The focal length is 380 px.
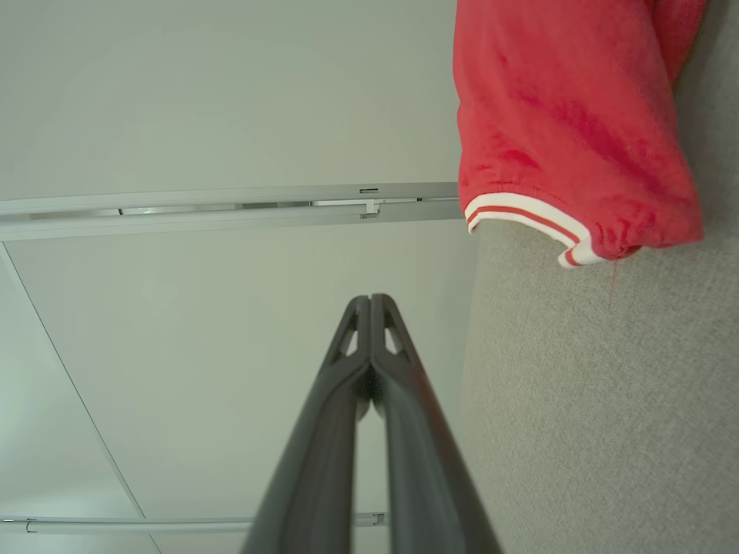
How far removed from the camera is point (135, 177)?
550mm

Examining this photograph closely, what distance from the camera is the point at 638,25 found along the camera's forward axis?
0.430ft

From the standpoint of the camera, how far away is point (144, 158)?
0.541m

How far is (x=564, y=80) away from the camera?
0.151m

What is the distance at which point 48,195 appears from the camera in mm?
553

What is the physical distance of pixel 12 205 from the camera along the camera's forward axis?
0.554m
